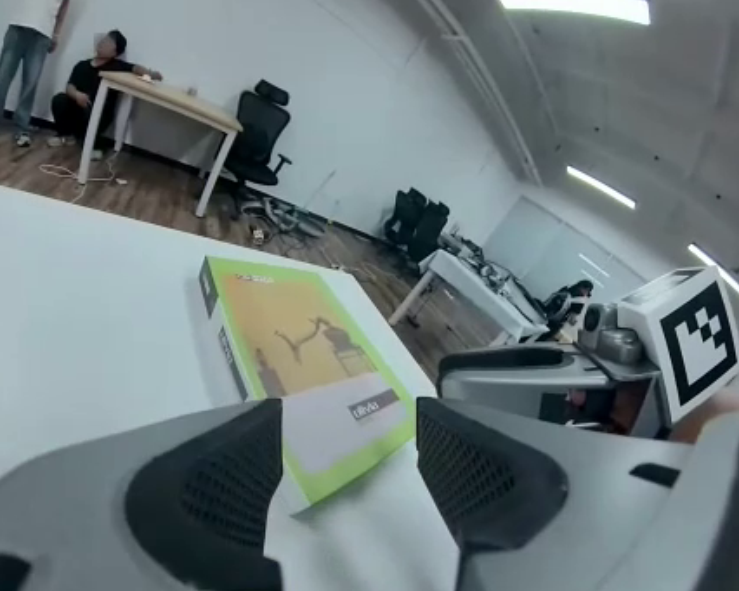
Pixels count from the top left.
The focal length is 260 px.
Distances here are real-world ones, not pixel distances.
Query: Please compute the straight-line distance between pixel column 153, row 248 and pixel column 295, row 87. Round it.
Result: about 2.8 meters
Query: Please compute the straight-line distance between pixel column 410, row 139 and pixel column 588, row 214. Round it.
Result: about 3.7 meters
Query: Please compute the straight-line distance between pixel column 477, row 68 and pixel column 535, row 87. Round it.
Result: about 1.7 meters
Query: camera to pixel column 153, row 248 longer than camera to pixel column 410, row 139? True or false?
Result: false
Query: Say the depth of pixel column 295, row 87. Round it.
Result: about 2.1 meters
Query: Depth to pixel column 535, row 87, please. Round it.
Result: about 3.1 meters
